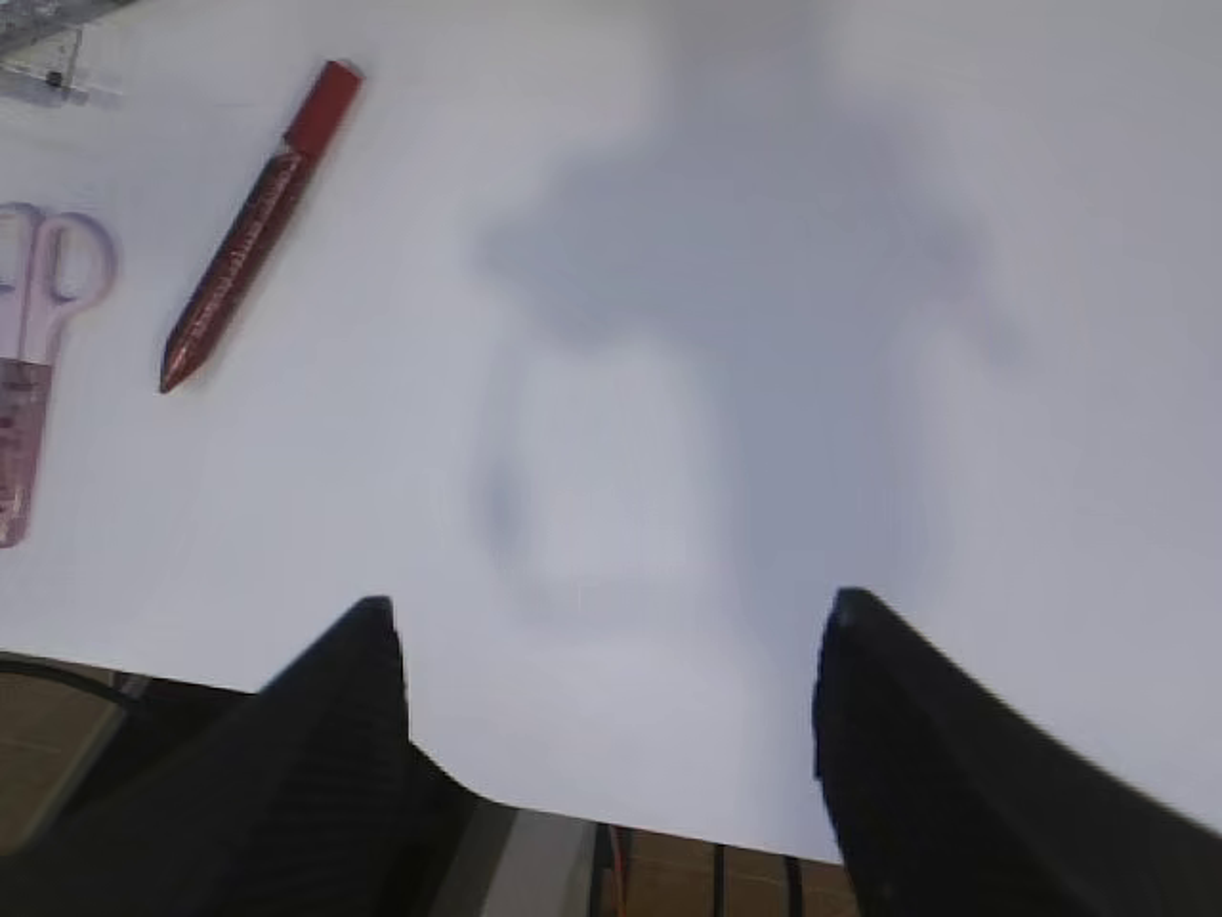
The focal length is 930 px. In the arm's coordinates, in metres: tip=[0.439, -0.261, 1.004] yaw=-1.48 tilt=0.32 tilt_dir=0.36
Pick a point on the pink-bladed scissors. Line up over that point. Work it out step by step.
Pink-bladed scissors: at (41, 297)
Where the gripper would land: (647, 426)
Error right in the image ≈ -0.215 m
Error up in the image ≈ 0.046 m
Image right, in the arm's axes = (cos(yaw), sin(yaw)) = (cos(-1.48), sin(-1.48)) = (0.091, -0.996)
Image up, in the arm's axes = (-sin(yaw), cos(yaw)) = (0.996, 0.091)
Move = error right × image right + error up × image up = -0.215 × (0.091, -0.996) + 0.046 × (0.996, 0.091) = (0.026, 0.218) m
Target = tip + move = (0.439, -0.261) + (0.026, 0.218) = (0.465, -0.043) m
Length of the move = √(0.026² + 0.218²) = 0.220 m
Lined up before the move (within 0.02 m)? 0.220 ≥ 0.02, so no
